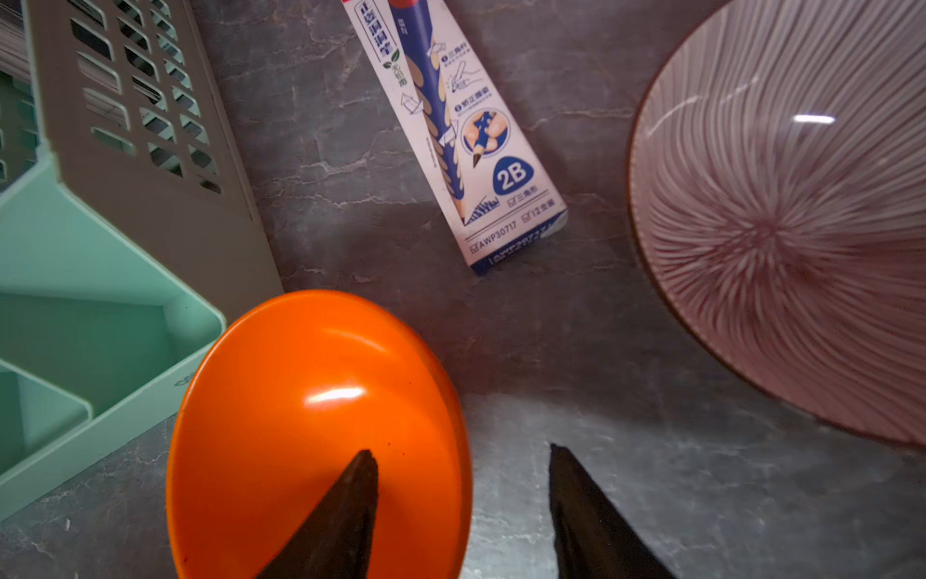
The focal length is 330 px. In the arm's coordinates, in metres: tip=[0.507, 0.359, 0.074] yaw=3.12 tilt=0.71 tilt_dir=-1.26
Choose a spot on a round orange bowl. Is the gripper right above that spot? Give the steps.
Round orange bowl: at (310, 401)
Spot straight below the gripper: (463, 464)
Offset right in the picture ≈ -0.074 m
Offset up in the picture ≈ 0.012 m
Picture right, in the arm's axes = (cos(yaw), sin(yaw)) = (cos(3.12), sin(3.12)) = (-1.000, 0.022)
Picture up, in the arm's axes = (-sin(yaw), cos(yaw)) = (-0.022, -1.000)
Move = offset right × picture right + offset up × picture up = -0.074 × (-1.000, 0.022) + 0.012 × (-0.022, -1.000) = (0.074, -0.014) m
New position = tip + move = (0.507, 0.359) + (0.074, -0.014) = (0.581, 0.345) m
Distance to move = √(0.074² + (-0.014)²) = 0.075 m
Lined up (within 0.02 m)? 0.075 ≥ 0.02, so no
